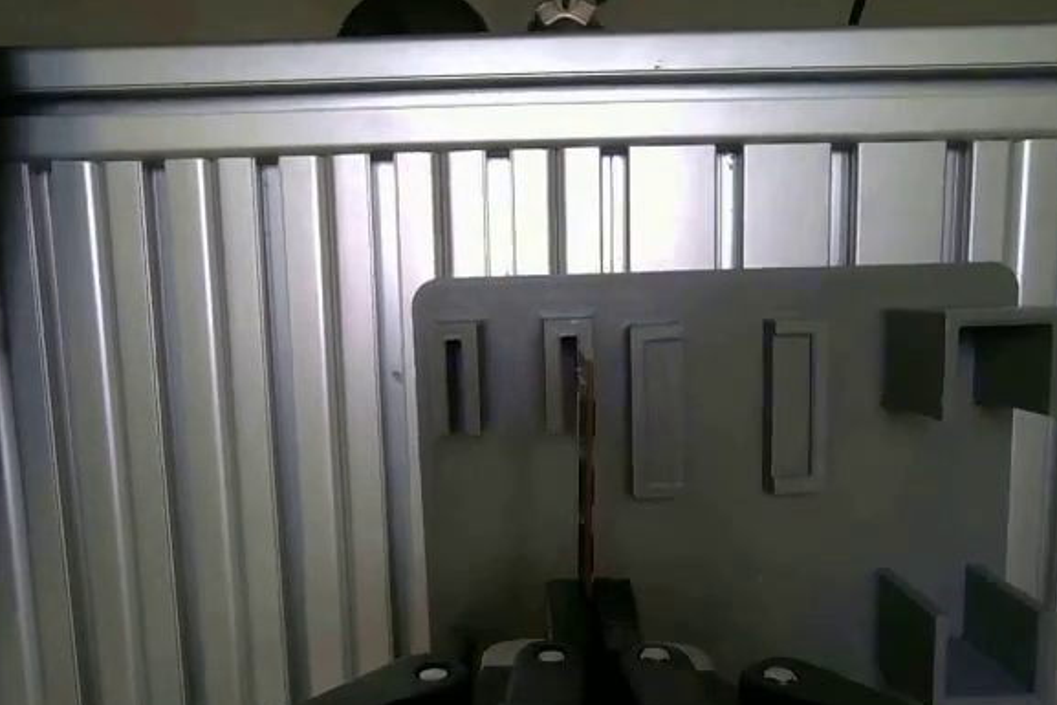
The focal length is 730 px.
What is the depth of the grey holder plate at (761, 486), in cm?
25.8
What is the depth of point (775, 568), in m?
0.255
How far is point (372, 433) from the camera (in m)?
0.260
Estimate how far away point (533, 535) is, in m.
0.254
